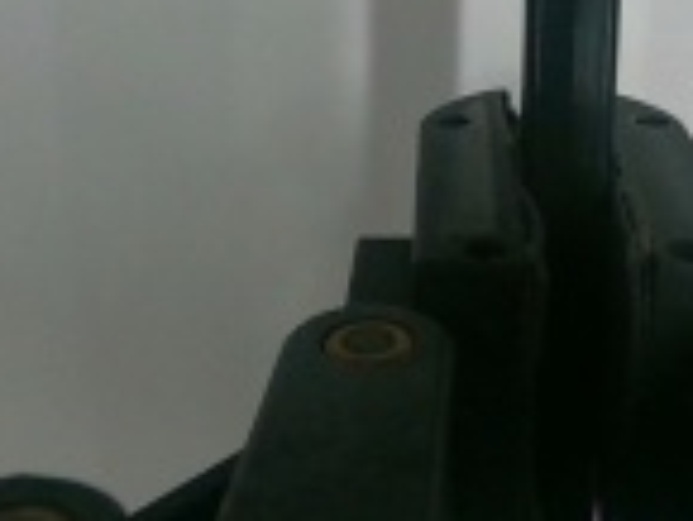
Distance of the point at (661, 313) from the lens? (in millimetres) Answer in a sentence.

The z-distance from the camera to the point at (661, 313) is 78 mm.

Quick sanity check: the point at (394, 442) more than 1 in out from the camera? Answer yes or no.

Yes.

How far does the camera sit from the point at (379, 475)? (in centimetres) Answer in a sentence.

The camera sees the point at (379, 475) at a depth of 6.4 cm.

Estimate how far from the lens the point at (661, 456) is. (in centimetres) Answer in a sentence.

The camera is separated from the point at (661, 456) by 8.1 cm.

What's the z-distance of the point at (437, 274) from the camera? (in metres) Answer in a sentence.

The point at (437, 274) sits 0.080 m from the camera.

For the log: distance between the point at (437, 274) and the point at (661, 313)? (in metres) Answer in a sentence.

Going straight from the point at (437, 274) to the point at (661, 313) covers 0.017 m.

